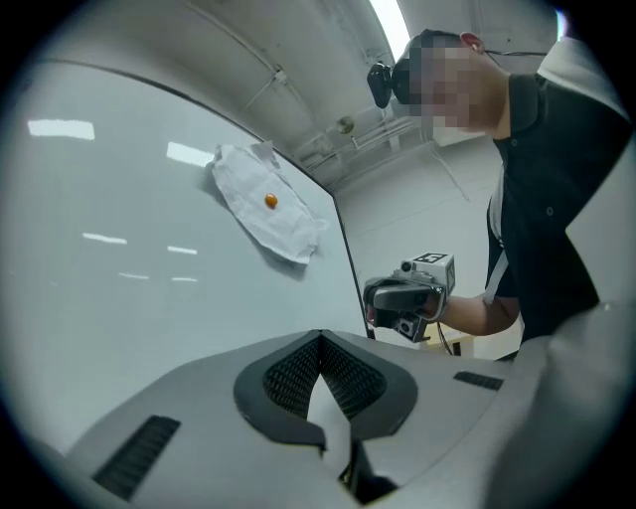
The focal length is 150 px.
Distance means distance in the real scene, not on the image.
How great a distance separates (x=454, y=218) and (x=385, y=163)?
1305mm

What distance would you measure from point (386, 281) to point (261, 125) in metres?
1.914

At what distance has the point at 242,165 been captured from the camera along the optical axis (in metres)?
0.270

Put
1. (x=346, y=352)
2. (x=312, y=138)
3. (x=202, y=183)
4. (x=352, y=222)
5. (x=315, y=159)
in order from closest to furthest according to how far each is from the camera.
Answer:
1. (x=346, y=352)
2. (x=202, y=183)
3. (x=312, y=138)
4. (x=315, y=159)
5. (x=352, y=222)

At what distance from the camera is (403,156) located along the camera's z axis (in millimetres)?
1917

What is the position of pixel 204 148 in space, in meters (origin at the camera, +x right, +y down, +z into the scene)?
(-0.217, -0.203, 0.208)

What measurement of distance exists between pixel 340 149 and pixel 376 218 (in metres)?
1.061

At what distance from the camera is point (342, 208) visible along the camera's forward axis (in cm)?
233.6

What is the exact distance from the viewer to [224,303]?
176 mm

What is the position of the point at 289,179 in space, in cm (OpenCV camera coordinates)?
(-8.5, -22.4, 41.1)

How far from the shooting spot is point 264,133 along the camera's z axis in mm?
1279

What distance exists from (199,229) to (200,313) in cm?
11.5

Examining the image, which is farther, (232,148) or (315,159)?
(315,159)

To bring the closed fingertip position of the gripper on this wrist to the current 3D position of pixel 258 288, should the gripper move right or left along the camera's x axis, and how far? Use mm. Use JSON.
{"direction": "left", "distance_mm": 103}

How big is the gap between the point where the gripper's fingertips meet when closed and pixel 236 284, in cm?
15.6

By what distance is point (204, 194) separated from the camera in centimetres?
19.5

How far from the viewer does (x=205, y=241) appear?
181 mm

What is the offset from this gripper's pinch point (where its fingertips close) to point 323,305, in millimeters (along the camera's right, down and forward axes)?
(4, 65, 230)

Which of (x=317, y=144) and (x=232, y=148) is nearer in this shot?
(x=232, y=148)

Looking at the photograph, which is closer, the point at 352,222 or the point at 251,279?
the point at 251,279

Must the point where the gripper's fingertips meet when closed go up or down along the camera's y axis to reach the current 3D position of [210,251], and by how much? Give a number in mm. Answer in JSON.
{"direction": "up", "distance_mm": 59}

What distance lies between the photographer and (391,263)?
181.9 centimetres

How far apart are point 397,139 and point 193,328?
2723mm

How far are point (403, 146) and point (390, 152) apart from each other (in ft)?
0.831

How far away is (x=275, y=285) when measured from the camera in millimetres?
255

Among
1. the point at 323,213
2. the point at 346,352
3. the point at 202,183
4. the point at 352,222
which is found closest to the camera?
the point at 346,352

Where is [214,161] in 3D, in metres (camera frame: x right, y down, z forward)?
(-0.183, -0.164, 0.207)
